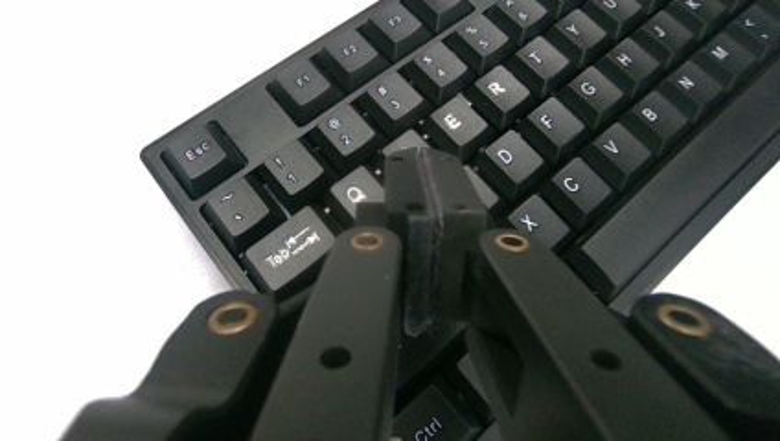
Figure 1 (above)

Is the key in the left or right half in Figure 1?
left
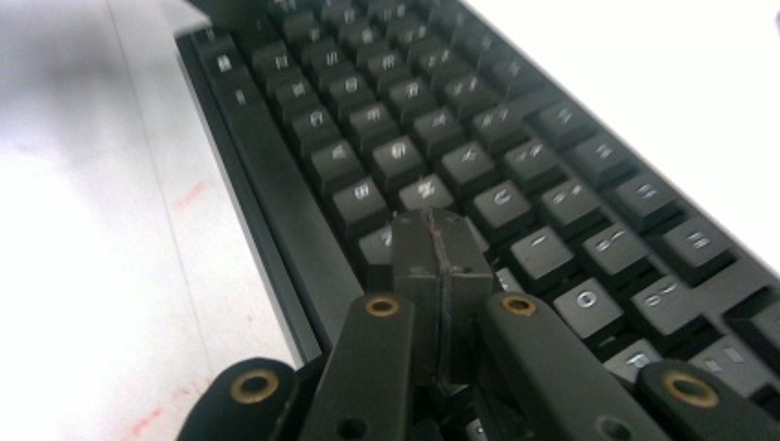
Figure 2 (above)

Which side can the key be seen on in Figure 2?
right
